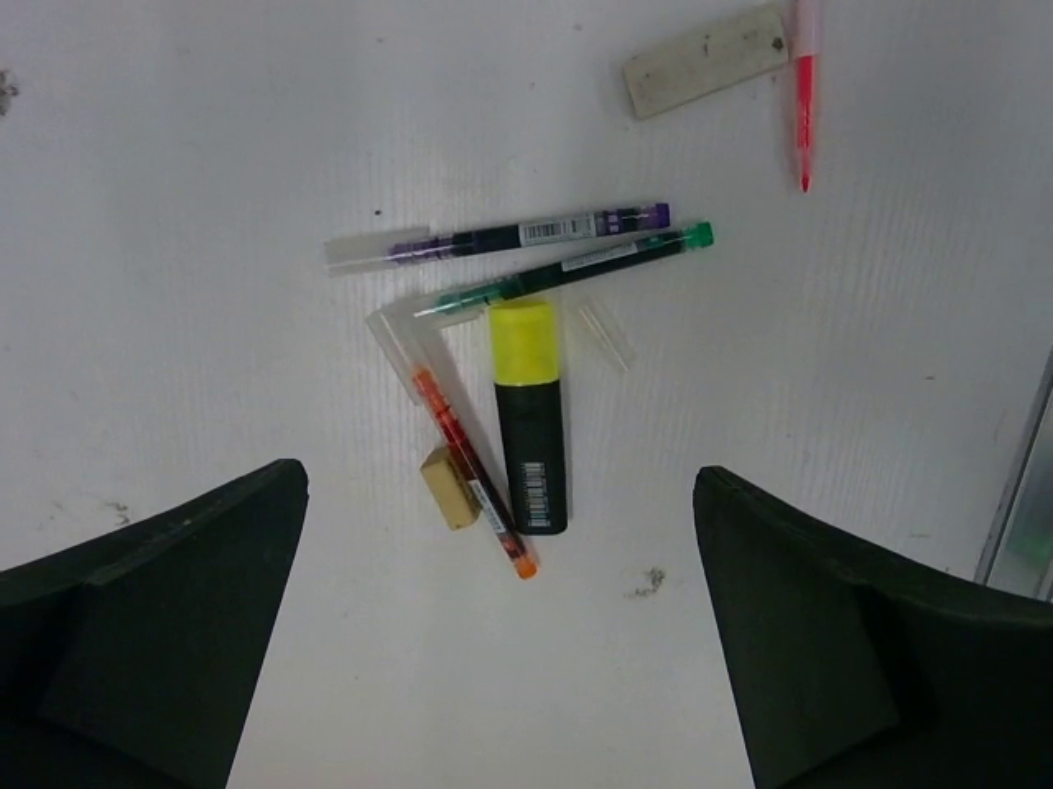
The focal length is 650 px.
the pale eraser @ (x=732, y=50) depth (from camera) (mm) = 218
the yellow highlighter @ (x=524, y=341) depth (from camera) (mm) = 257
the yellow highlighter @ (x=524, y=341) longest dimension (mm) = 105
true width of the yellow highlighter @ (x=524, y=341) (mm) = 26
